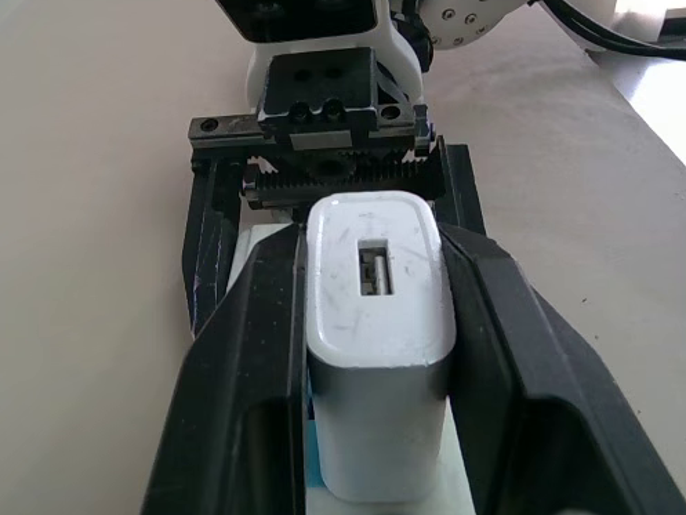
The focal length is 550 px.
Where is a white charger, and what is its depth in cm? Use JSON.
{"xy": [377, 338], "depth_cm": 7.6}
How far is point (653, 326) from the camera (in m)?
0.166
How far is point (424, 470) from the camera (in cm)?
9.3
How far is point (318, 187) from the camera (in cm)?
17.6
